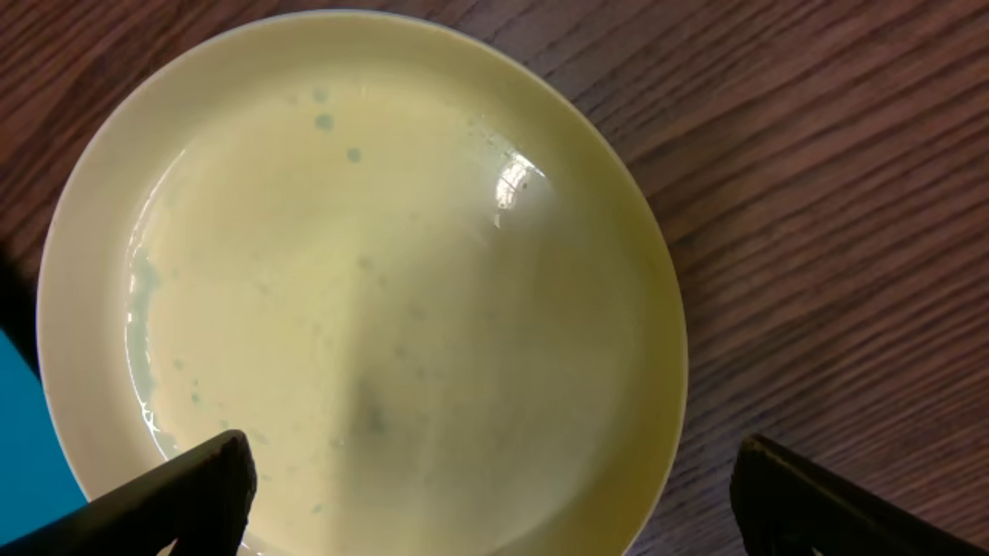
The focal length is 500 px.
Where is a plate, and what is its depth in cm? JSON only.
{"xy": [359, 278], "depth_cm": 15.9}
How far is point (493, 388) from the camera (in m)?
0.160
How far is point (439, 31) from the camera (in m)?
0.124
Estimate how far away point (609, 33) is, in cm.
14.5
